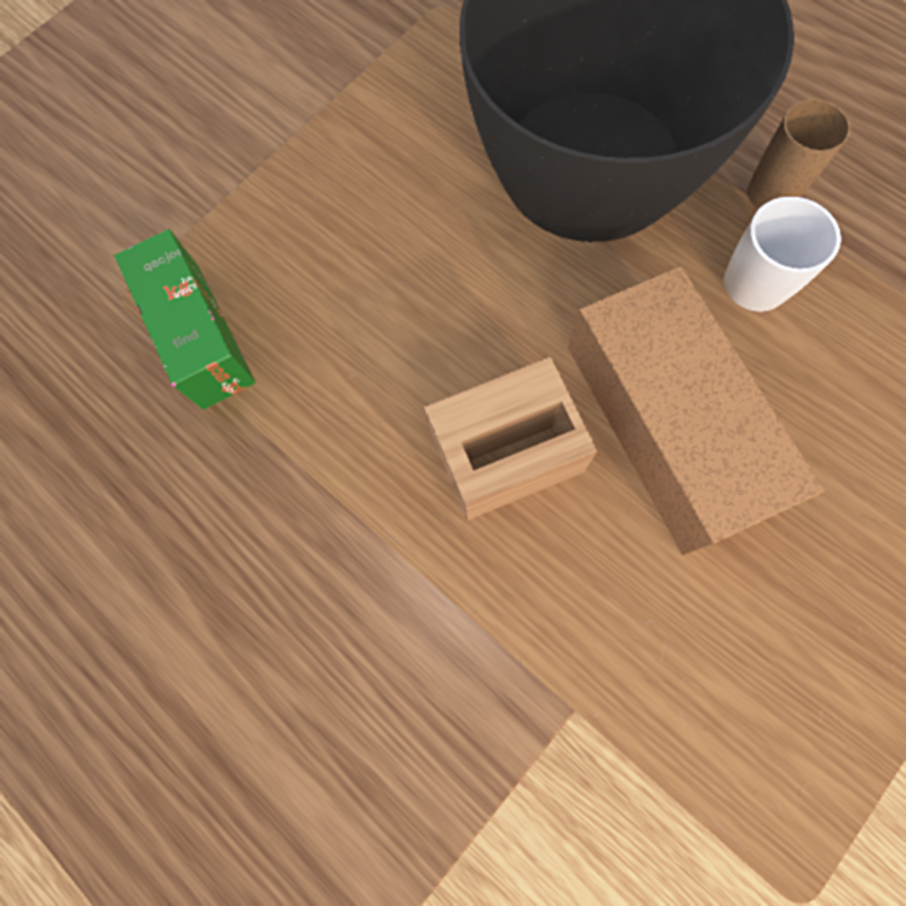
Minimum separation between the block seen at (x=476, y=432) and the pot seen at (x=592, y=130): 11.0 centimetres
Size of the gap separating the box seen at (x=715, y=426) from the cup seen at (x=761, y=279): 5.3 centimetres
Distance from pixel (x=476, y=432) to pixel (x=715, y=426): 15.5 centimetres
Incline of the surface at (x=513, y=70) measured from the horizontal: 72 degrees
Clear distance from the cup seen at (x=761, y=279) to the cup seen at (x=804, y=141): 3.4 centimetres
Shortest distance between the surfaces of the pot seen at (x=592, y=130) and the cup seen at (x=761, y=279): 4.1 centimetres
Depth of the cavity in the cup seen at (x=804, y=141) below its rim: 6.9 centimetres
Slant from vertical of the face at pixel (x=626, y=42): 18 degrees
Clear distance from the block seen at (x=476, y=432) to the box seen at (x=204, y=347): 14.5 centimetres
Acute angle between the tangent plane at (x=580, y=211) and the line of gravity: 15 degrees
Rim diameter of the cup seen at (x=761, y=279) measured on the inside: 5.6 centimetres
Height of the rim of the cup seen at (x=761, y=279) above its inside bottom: 6.1 centimetres
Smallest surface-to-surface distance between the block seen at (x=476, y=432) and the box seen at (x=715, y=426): 3.2 centimetres
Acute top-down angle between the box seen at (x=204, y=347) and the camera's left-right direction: 61 degrees
